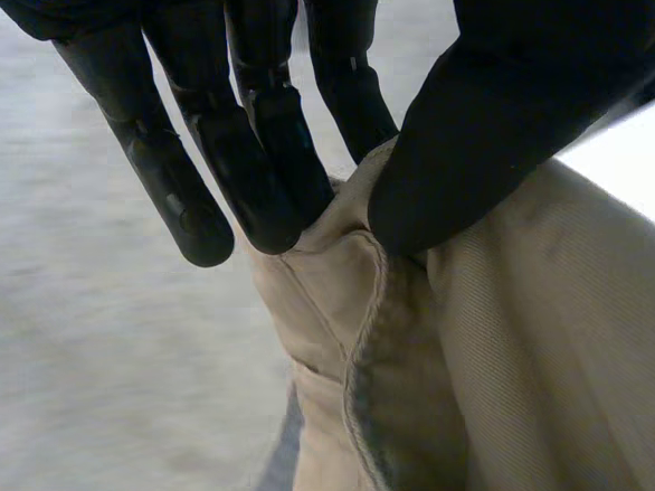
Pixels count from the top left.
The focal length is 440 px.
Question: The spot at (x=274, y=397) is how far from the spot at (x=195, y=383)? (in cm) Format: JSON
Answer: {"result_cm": 12.0}

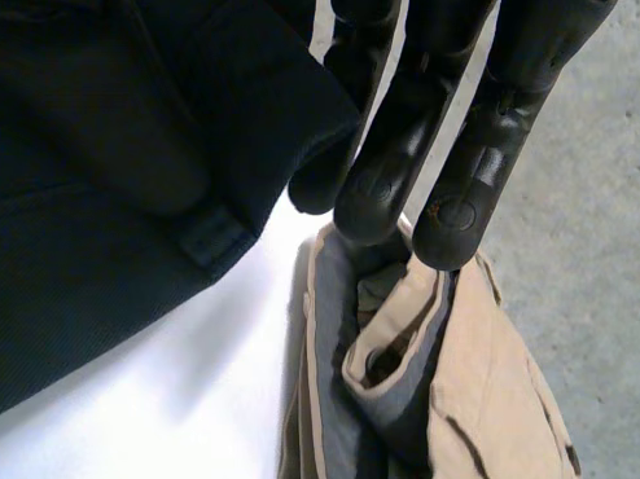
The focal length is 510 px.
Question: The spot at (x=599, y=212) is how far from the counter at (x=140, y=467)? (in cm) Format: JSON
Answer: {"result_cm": 55.7}

